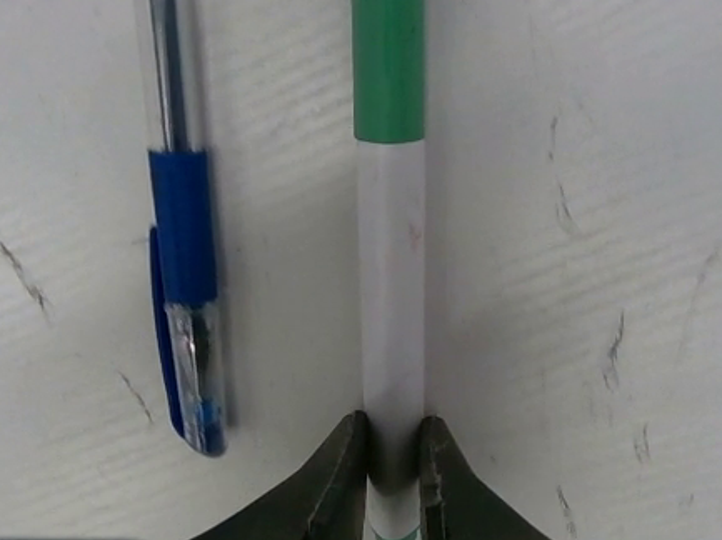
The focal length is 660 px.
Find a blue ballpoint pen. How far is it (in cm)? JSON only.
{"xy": [182, 234], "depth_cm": 12.3}
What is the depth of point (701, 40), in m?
0.114
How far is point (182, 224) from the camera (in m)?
0.123
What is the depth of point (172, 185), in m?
0.120
